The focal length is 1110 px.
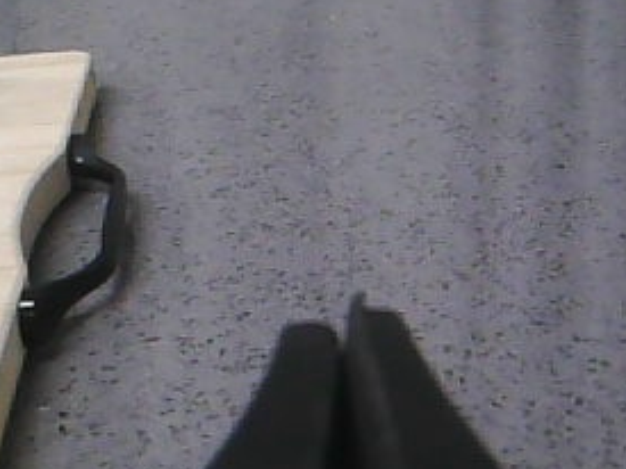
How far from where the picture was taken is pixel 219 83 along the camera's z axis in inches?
18.22

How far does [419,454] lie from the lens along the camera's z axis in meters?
0.089

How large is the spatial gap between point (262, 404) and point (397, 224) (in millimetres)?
248

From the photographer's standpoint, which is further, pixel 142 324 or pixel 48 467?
pixel 142 324

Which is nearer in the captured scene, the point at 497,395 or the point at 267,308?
the point at 497,395

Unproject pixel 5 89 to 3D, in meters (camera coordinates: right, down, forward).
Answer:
(-0.115, -0.054, 0.421)

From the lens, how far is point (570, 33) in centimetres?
48.5

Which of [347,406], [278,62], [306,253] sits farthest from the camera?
[278,62]

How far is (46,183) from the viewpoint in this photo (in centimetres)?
35.8

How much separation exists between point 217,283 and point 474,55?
0.196m

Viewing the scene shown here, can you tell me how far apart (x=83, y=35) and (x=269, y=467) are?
47.1cm

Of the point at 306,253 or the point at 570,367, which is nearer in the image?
the point at 570,367

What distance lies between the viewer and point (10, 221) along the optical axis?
1.067 ft

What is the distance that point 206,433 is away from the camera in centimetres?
26.5

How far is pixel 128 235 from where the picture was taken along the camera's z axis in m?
0.351

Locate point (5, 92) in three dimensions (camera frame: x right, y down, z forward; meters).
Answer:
(-0.115, -0.053, 0.418)

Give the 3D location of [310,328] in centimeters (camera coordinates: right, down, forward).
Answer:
(0.0, 0.9, 11.3)

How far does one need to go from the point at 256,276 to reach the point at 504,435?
0.312 ft

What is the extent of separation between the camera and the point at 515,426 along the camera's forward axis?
0.845 ft

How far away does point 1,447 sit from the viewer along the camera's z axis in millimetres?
267

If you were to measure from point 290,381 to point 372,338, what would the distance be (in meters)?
0.013

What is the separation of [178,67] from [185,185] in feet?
0.394

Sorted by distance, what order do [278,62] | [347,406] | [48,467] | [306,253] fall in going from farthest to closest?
[278,62]
[306,253]
[48,467]
[347,406]
